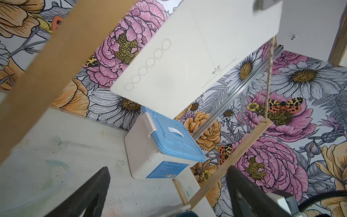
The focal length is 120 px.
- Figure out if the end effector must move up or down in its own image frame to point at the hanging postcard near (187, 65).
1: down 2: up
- 2
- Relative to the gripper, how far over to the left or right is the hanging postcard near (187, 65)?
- right by 1.7 centimeters
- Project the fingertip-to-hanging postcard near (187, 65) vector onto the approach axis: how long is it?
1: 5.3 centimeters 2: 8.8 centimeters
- 1
